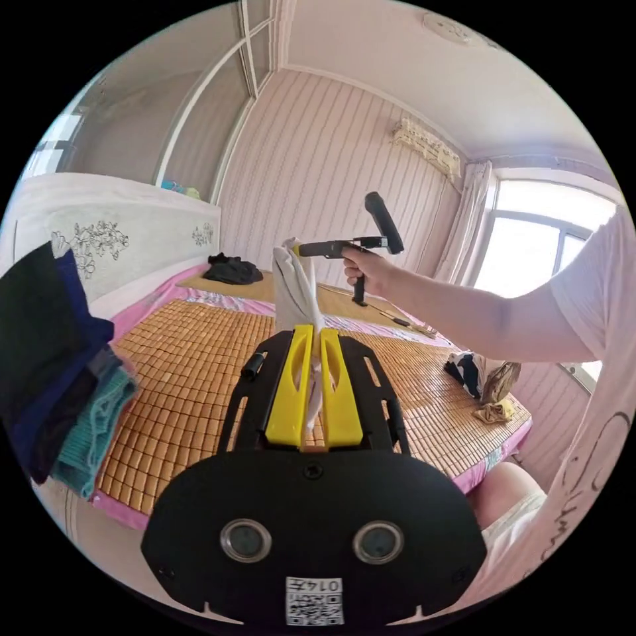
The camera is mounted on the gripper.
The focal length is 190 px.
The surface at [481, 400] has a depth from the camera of 754 mm.
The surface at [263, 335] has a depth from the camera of 851 mm.
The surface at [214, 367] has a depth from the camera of 582 mm.
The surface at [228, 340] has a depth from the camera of 744 mm.
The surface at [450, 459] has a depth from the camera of 433 mm.
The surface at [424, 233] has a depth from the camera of 2163 mm.
